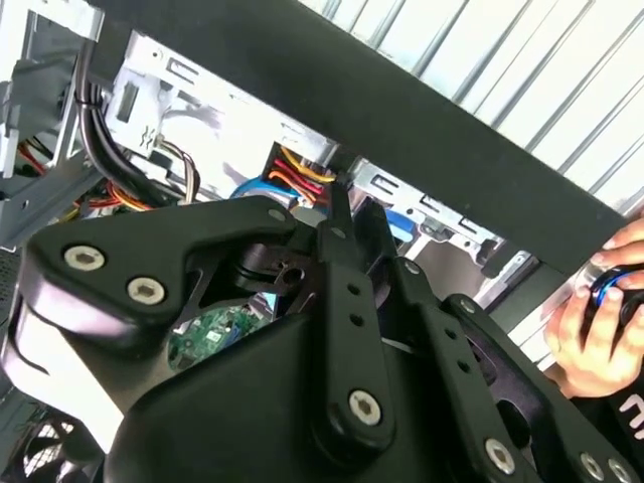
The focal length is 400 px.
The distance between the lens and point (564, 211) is 0.17 m.
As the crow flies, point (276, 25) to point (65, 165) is 0.17 m.
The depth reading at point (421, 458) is 0.07 m.
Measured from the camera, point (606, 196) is 0.36 m away.
